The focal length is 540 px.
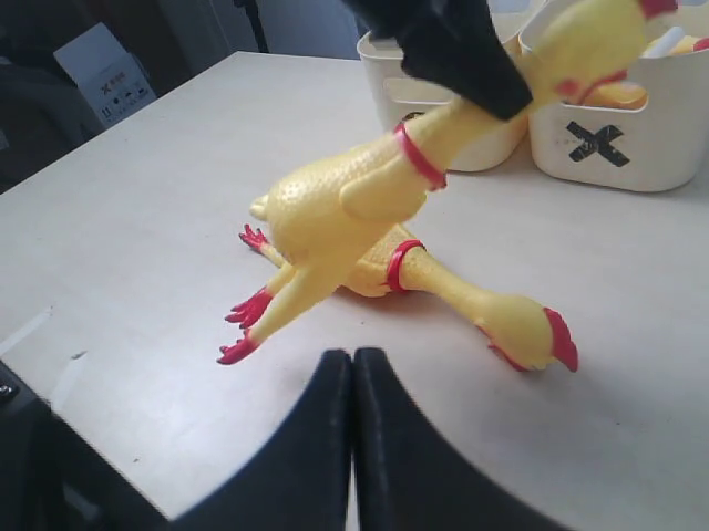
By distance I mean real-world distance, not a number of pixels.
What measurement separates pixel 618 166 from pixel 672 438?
260 millimetres

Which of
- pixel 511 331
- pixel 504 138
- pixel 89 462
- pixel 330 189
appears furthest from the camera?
pixel 504 138

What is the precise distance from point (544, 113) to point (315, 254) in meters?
0.32

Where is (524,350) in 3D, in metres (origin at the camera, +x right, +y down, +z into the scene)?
(0.122, 0.076, 0.390)

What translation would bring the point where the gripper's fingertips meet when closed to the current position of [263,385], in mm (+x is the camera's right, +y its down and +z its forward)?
(-75, 88, 342)

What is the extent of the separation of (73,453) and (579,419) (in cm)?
41.2

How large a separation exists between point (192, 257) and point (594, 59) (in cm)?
48.8

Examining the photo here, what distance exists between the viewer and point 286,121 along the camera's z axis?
2.761ft

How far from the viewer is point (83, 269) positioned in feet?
2.18

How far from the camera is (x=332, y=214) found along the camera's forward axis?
0.30 meters

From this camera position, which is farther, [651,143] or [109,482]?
[651,143]

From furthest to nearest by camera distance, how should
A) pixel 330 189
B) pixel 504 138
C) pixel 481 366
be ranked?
1. pixel 504 138
2. pixel 481 366
3. pixel 330 189

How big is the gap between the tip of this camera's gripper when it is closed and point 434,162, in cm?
18.2

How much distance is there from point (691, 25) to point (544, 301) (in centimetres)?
39.4

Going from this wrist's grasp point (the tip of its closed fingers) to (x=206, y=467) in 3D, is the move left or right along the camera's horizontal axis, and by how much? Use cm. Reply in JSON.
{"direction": "left", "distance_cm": 11.0}

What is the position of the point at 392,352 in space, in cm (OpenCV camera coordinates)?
(3.3, 9.1, 45.4)

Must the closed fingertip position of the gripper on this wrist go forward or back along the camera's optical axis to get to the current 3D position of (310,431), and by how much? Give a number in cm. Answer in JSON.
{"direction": "back", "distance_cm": 3.7}

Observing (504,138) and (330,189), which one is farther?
(504,138)

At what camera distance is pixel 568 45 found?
25.6 cm

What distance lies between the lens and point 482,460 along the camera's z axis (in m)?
0.37

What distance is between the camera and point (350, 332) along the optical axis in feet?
1.58

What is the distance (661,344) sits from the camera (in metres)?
0.40

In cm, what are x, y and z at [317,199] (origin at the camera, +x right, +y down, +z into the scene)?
(-2.0, -2.5, 30.5)

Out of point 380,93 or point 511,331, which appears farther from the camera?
point 380,93

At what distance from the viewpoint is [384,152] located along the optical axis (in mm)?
291

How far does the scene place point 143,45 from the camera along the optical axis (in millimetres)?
1815

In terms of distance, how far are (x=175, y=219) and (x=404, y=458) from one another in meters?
0.67
